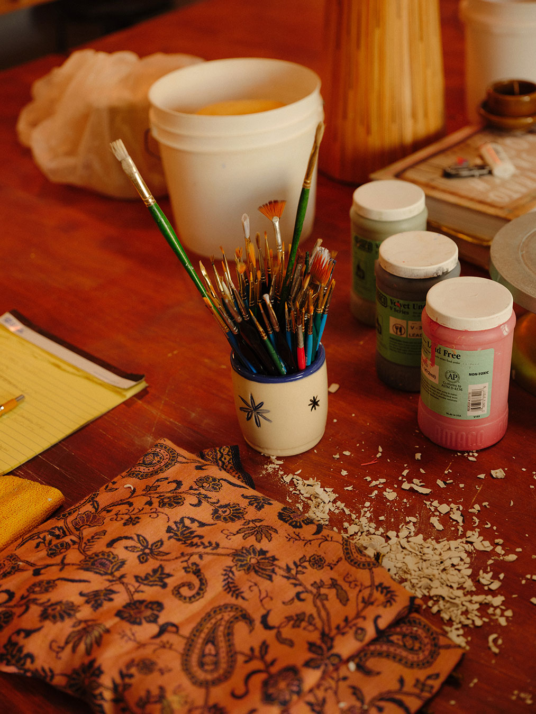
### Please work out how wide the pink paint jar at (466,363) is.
75 mm

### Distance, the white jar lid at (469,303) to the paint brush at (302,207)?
191 mm

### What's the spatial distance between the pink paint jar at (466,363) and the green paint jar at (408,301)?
103 mm

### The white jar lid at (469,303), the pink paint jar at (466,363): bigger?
the pink paint jar

